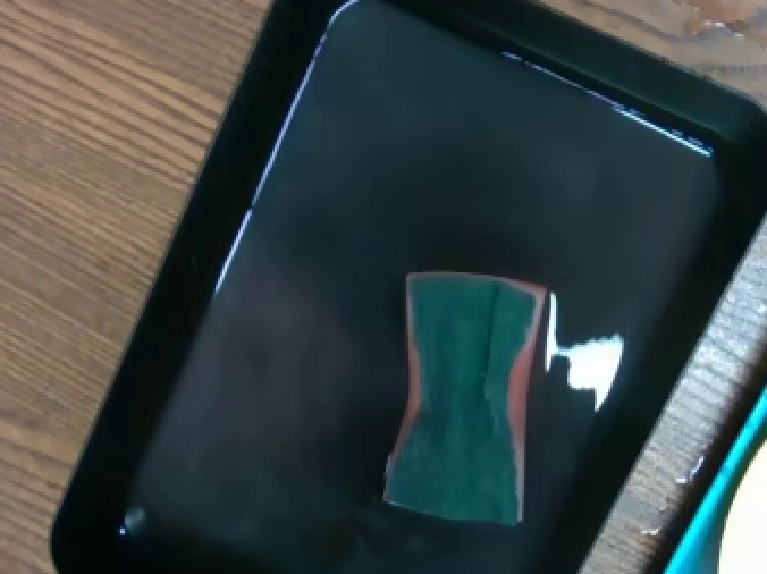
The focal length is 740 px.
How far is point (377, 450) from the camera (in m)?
0.31
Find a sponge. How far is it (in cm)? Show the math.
Location: (475, 314)
Edge pixels: (452, 517), (477, 275)
Size in pixels = √((477 - 452)² + (517 - 275)²) = 243 px
Actual size ≈ 9.0 cm
Depth = focal length × actual size / size in pixels = 740 × 9.0 / 243 = 27.4 cm
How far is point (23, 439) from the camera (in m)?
0.32
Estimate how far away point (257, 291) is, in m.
0.31
